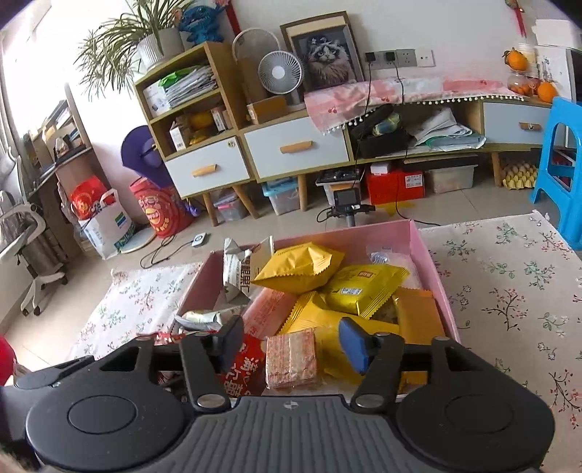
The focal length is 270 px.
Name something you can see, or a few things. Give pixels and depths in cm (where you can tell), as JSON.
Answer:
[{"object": "flowered tablecloth", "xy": [517, 277], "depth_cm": 22.2}, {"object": "pink box", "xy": [429, 262], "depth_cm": 22.1}, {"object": "clear-wrapped wafer block", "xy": [291, 358]}, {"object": "yellow packs", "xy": [298, 267], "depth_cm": 22.5}]

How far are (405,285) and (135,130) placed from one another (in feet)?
4.532

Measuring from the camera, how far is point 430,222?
0.859 m

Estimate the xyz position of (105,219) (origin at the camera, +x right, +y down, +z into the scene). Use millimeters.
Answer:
(-1125, -229, 1341)

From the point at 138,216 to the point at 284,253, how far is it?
171.5 cm

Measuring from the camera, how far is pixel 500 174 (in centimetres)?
87.3

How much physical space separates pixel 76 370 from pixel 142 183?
1.315 m

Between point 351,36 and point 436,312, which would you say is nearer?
point 436,312

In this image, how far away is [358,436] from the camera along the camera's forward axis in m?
0.044

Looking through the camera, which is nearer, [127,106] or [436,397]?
[436,397]

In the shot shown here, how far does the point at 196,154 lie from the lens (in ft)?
3.341

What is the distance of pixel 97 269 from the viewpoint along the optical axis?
1.416 m

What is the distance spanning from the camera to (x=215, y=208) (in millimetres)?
1259

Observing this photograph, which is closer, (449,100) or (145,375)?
(145,375)

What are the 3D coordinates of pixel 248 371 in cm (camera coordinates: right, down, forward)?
(-3.3, 8.8, 19.3)

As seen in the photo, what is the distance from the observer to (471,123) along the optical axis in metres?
0.798

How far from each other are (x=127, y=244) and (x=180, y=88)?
1064 millimetres

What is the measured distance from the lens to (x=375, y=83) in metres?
0.812
